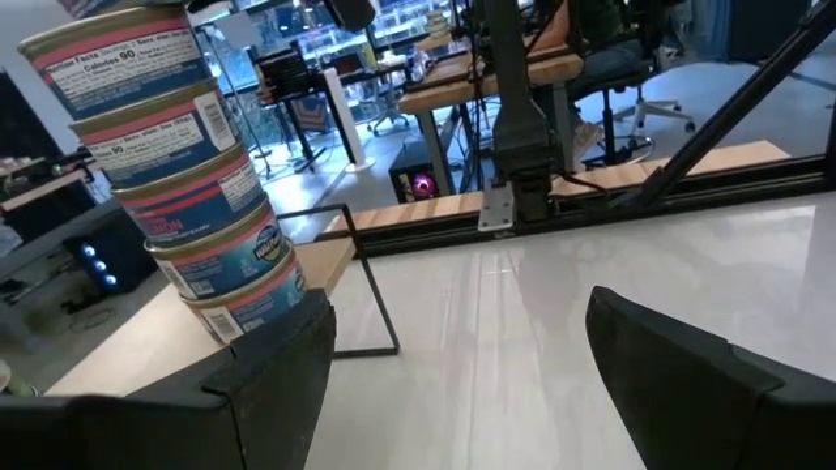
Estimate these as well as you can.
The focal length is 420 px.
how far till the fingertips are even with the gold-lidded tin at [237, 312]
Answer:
The approach depth from the fingertips to the gold-lidded tin at [237, 312] is about 15.3 cm.
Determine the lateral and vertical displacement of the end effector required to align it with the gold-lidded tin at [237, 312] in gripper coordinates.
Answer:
The in-plane displacement from the gripper axis to the gold-lidded tin at [237, 312] amounts to 13.6 cm to the left and 8.8 cm down.
